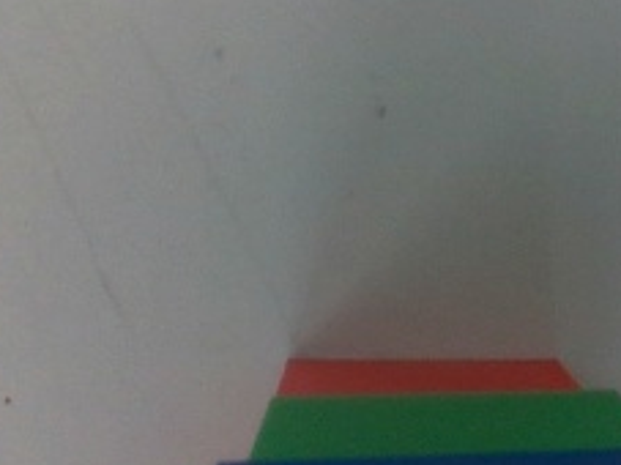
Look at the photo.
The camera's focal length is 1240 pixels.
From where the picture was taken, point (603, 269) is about 8.9 inches away.
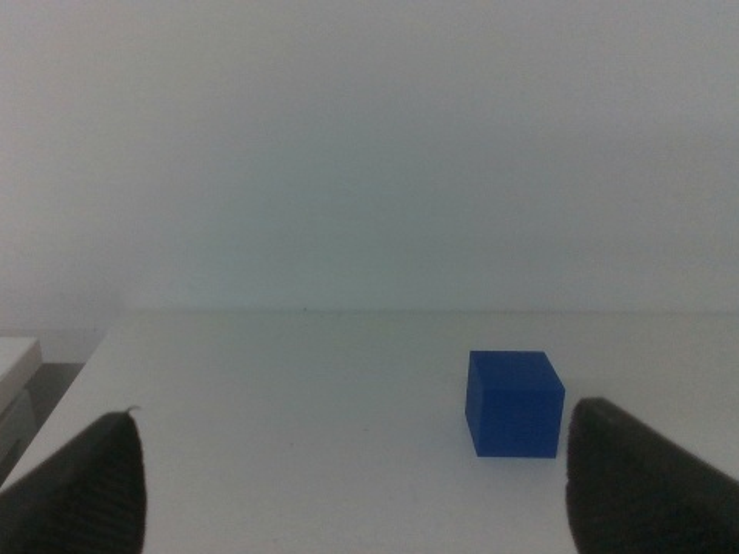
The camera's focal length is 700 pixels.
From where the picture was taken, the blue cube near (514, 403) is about 17.3 inches away.
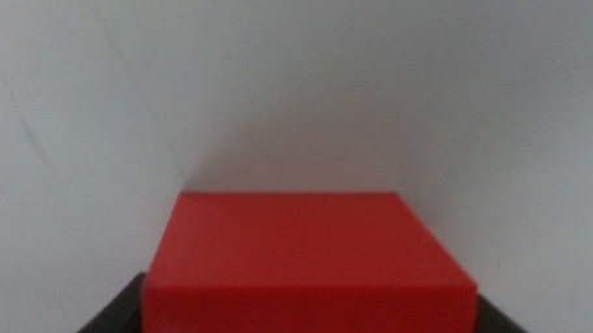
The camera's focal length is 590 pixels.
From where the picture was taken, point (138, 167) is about 5.2 inches away.
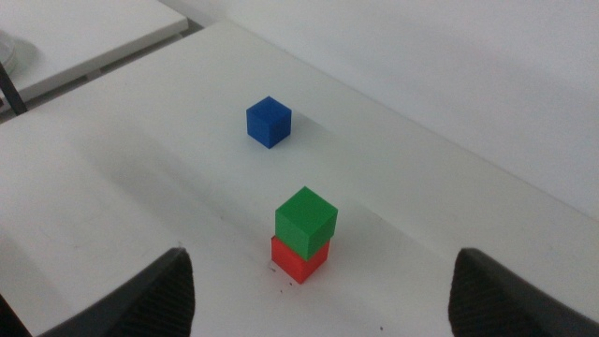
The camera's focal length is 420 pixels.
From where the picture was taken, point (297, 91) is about 29.9 inches away.
